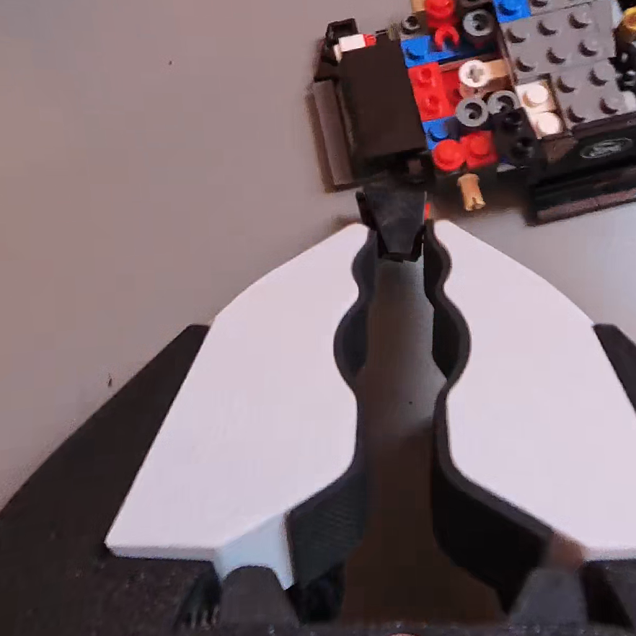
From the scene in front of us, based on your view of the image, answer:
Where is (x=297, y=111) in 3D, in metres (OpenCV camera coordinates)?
(-0.005, -0.061, 0.166)

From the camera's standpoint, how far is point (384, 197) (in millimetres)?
135

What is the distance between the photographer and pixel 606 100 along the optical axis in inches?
4.87

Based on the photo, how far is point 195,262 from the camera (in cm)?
16.6

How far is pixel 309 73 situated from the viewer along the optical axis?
16.7 cm

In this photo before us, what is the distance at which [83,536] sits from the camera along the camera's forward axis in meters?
0.072

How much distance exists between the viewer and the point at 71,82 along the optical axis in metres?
0.181

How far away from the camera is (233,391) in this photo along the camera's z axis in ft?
0.285

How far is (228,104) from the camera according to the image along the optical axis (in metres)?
0.170

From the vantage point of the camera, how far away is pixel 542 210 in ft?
0.471
